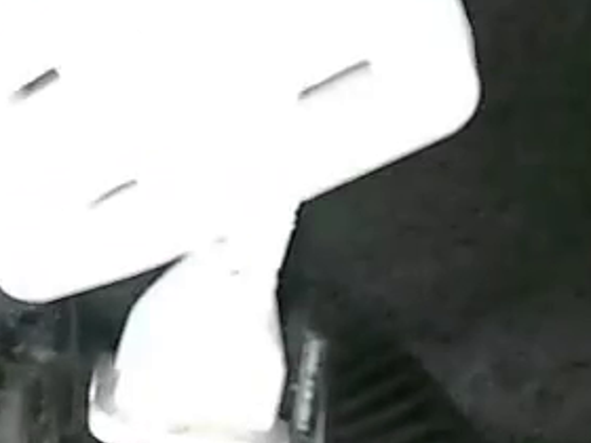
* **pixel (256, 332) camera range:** 11 cm
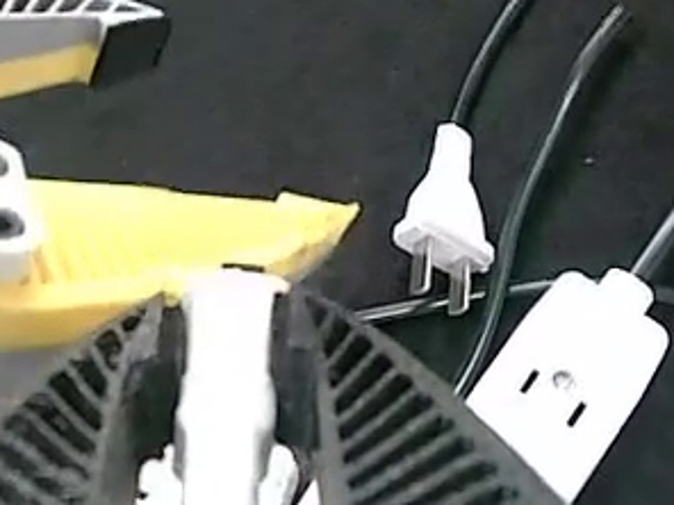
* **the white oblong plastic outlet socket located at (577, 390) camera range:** 23 cm
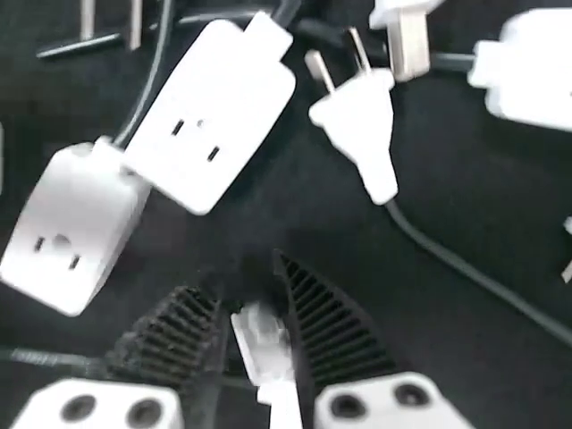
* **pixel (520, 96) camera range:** 12 cm
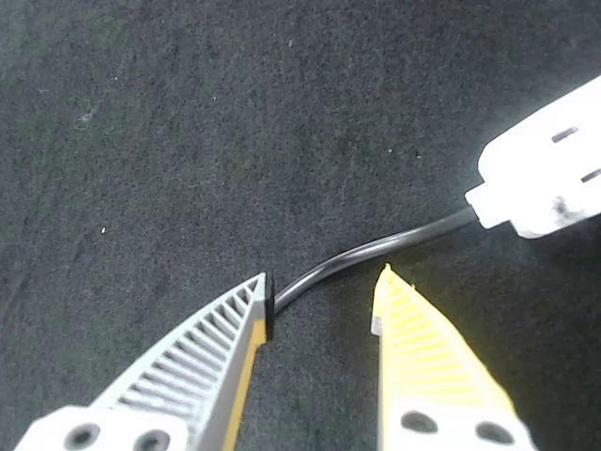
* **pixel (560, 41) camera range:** 10 cm
